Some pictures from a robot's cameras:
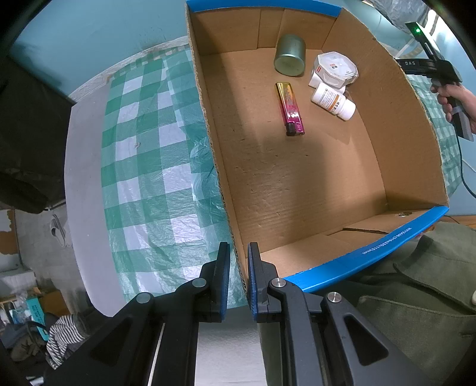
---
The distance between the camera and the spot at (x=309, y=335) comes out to 45 mm.
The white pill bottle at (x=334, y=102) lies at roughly 184 mm from the camera.
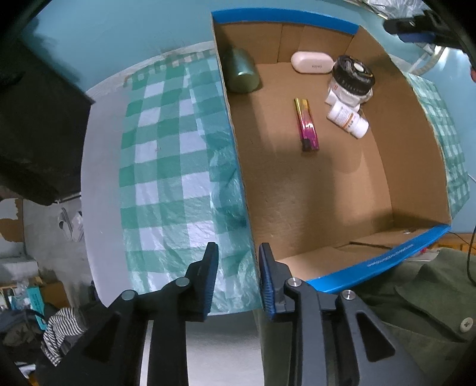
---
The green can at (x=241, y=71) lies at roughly 190 mm from the camera.
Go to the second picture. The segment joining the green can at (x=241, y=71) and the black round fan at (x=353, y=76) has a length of 142 mm.
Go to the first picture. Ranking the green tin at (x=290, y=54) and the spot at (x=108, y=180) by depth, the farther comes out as the spot at (x=108, y=180).
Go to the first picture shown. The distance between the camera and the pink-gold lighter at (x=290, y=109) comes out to 198 mm.
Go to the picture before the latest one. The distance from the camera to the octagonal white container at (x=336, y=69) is 164 mm.
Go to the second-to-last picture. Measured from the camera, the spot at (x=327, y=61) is 165 mm away.
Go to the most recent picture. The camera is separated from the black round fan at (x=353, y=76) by 149 mm.
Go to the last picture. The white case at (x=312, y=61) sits 203 mm from the camera.
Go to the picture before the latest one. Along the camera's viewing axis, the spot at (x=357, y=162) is 203 mm out.
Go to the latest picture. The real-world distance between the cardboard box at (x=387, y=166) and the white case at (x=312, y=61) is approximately 195 mm.
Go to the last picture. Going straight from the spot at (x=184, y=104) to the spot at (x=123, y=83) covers 166 mm.
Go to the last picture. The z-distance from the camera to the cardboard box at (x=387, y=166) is 199 mm.
